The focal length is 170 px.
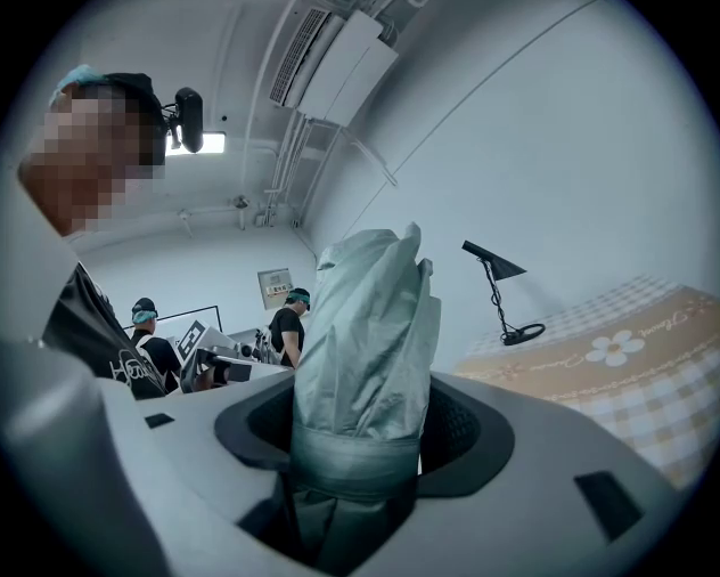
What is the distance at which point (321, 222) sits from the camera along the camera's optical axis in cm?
236.3

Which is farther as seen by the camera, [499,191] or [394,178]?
[394,178]

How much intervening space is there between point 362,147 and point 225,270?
2253mm

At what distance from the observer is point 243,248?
2198 millimetres

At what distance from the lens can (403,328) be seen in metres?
0.089

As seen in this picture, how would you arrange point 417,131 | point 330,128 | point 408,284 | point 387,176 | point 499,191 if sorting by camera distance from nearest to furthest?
point 408,284, point 499,191, point 417,131, point 387,176, point 330,128

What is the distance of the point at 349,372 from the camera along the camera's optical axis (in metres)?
0.079

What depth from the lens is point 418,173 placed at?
3.712ft

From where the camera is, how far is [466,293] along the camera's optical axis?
105.1cm

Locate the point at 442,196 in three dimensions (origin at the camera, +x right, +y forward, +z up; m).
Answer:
(0.571, 1.042, 0.633)

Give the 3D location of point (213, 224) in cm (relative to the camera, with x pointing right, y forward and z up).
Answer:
(-216.3, 199.7, 95.0)

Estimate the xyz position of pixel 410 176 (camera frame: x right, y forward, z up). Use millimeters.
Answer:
(400, 1186, 882)

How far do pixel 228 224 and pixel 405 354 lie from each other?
10.053 ft

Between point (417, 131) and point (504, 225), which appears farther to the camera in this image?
point (417, 131)

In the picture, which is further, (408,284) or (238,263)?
(238,263)

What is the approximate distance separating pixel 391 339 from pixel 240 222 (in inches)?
114.33

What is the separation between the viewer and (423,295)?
0.324 ft

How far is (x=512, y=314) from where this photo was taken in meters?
0.819

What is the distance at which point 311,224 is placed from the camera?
8.565 ft

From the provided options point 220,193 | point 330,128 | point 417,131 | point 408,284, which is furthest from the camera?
point 220,193

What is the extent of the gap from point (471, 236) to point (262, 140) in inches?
89.82

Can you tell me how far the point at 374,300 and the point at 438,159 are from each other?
1387 millimetres

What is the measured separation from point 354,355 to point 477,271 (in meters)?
1.172
